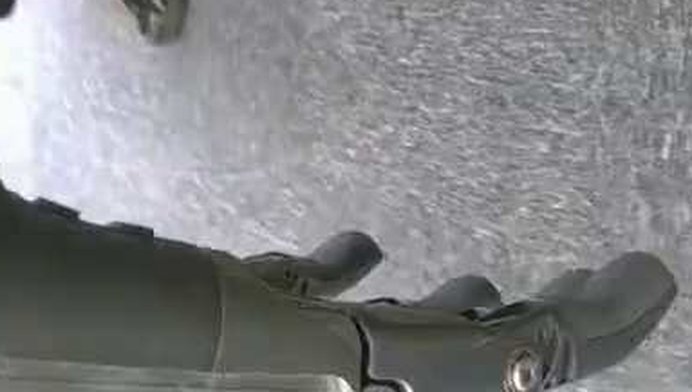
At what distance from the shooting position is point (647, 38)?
2.211 feet

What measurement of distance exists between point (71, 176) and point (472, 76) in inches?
57.20

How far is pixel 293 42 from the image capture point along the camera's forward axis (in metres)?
1.156

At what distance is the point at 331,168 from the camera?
1133mm

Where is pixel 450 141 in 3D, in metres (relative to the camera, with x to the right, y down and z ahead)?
(0.125, -0.065, 0.917)

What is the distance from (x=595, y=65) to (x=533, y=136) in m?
0.112

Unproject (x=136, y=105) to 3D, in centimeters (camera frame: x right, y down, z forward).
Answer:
(-42.2, -19.0, 166.9)

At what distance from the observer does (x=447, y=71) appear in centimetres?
89.7

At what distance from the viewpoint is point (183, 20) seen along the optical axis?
4.697 feet

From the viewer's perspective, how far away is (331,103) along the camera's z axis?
110.3 cm

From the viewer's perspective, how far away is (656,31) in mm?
665

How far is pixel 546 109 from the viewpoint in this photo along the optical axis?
79.0 centimetres

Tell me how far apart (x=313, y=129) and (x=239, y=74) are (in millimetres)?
223

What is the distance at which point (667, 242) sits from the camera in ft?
2.303

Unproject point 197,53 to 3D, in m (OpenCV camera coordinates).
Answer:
(-0.257, -0.255, 1.415)
